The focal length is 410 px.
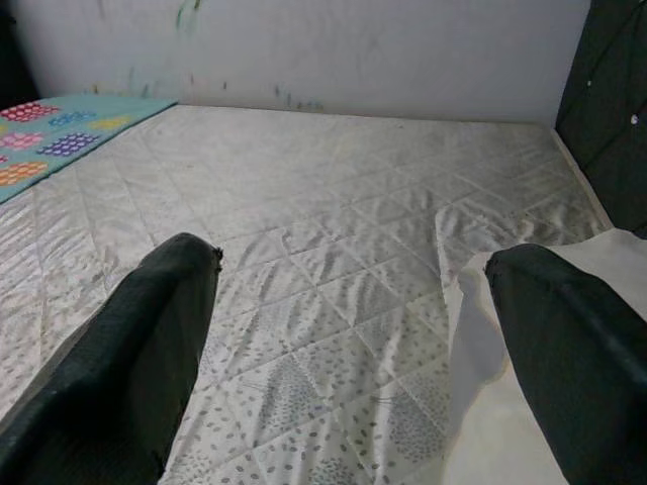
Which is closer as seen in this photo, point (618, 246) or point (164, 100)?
point (618, 246)

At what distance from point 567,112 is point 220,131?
91.1cm

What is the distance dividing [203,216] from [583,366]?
79.1cm

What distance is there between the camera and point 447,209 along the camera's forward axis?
80.1 centimetres

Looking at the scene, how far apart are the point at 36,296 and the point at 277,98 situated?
91.9 cm

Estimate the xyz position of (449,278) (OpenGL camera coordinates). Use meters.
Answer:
(0.197, -0.062, -0.644)

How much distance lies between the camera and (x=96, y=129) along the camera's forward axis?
121.0 cm

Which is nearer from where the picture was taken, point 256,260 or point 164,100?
point 256,260

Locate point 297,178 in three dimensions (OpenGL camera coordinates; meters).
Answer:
(-0.058, 0.135, -0.925)

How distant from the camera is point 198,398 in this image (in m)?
0.48

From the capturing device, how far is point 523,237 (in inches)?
28.40

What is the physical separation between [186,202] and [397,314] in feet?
1.67

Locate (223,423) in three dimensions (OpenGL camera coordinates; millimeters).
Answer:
(-110, -205, -456)

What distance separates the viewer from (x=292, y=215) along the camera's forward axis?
2.623ft

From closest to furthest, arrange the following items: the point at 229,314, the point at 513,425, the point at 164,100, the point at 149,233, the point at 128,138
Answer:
the point at 513,425 < the point at 229,314 < the point at 149,233 < the point at 128,138 < the point at 164,100

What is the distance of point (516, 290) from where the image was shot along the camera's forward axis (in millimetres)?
90

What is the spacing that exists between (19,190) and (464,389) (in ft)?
3.33

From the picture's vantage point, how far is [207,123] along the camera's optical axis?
1.23m

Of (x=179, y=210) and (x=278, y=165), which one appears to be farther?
(x=278, y=165)

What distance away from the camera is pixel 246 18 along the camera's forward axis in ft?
3.99

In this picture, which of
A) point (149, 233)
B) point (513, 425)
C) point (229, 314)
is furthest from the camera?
point (149, 233)

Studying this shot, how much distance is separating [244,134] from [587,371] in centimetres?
115.9

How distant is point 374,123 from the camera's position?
1.18 meters
